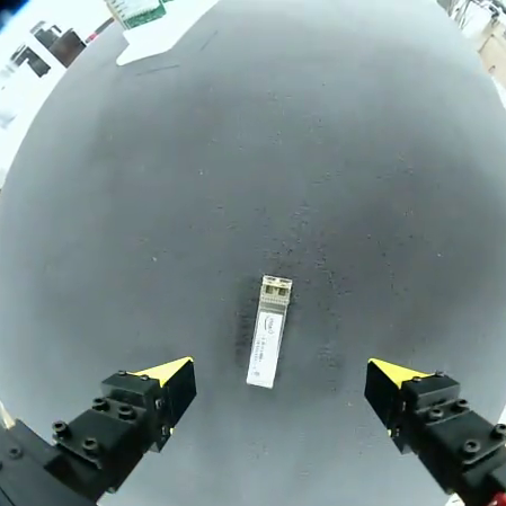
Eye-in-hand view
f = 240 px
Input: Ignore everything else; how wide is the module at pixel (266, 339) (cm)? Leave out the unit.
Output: 1.3
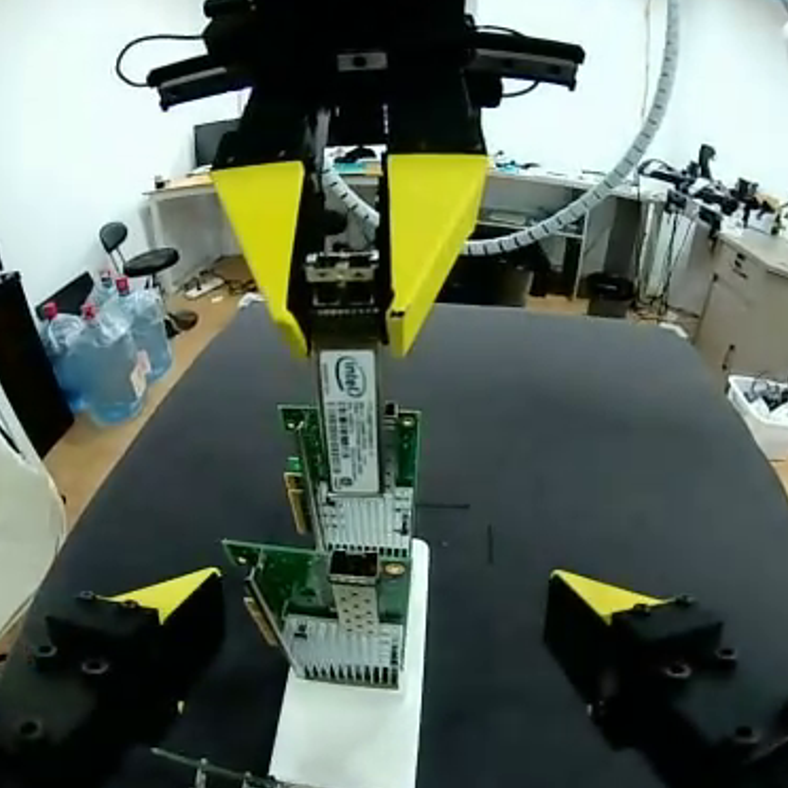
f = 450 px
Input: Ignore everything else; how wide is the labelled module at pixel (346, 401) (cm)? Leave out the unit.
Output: 1.4
